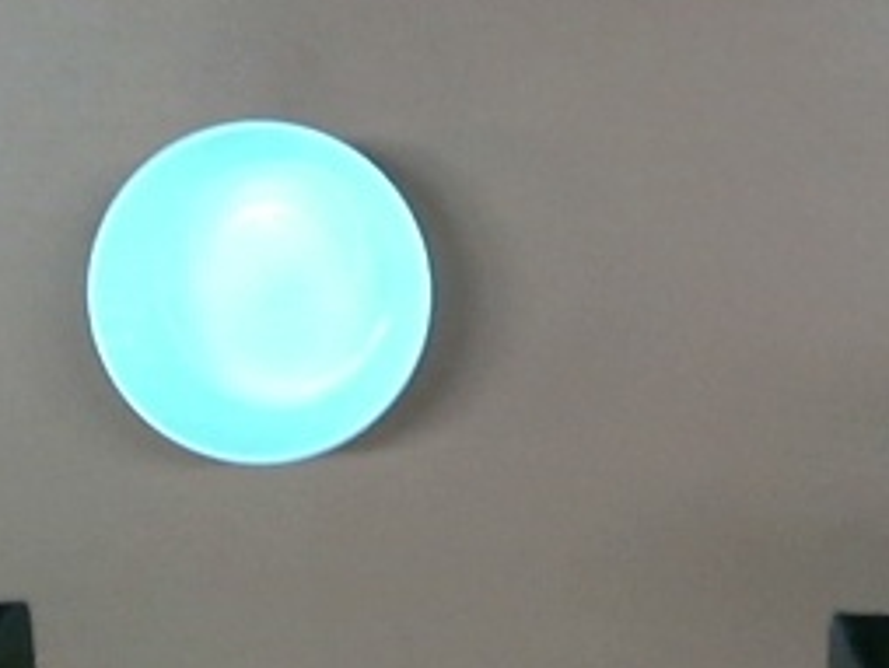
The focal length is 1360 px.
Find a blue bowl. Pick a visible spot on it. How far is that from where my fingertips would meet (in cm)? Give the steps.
Where the fingertips would meet: at (444, 641), depth: about 16.4 cm
Blue bowl: at (257, 295), depth: about 51.7 cm
Ahead = object depth - fingertip depth = 51.7 - 16.4 = 35.3 cm
Right of the fingertips: about -9.5 cm
Down from the fingertips: about -0.4 cm
Straight-line distance = sqrt(ahead^2 + right^2 + down^2) = sqrt(35.3^2 + (-9.5)^2 + (-0.4)^2) = 36.6 cm
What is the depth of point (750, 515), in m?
0.522
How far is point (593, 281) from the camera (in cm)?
52.3
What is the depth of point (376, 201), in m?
0.494
